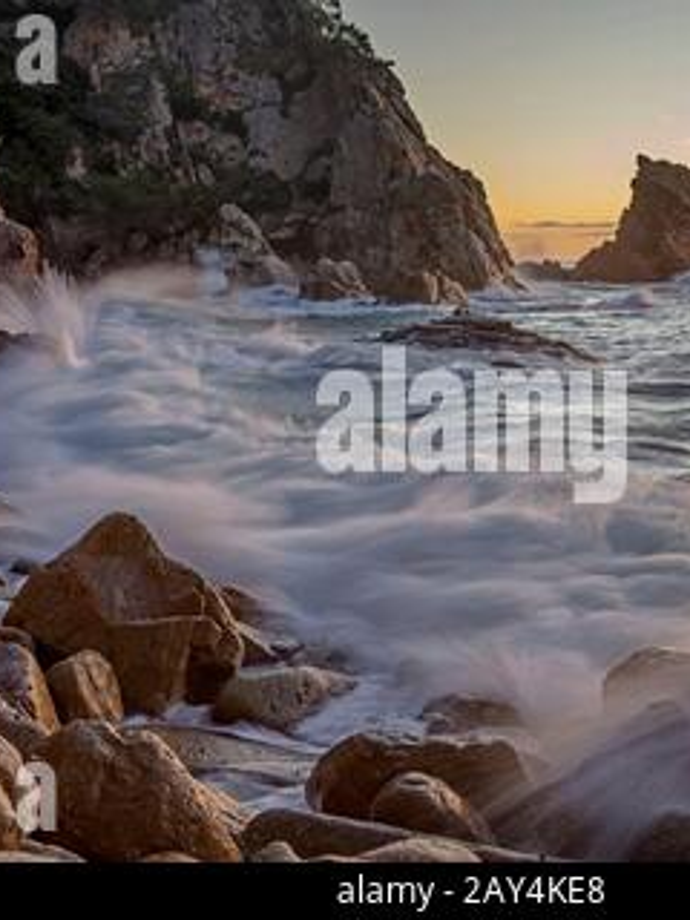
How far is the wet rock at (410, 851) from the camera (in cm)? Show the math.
Opposite edges: (355, 857), (480, 858)
Actual size ≈ 28.6 cm
Size in the image = √((480 − 355)² + (858 − 857)²) = 125 px
Focal length ≈ 1270 px
Depth = focal length × actual size / size in the image = 1270 × 28.6 / 125 = 290.6 cm
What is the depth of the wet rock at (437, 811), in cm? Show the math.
Opposite edges: (371, 801), (490, 834)
Actual size ≈ 37.4 cm
Size in the image = √((490 − 371)² + (834 − 801)²) = 123 px
Depth = focal length × actual size / size in the image = 1270 × 37.4 / 123 = 386.2 cm
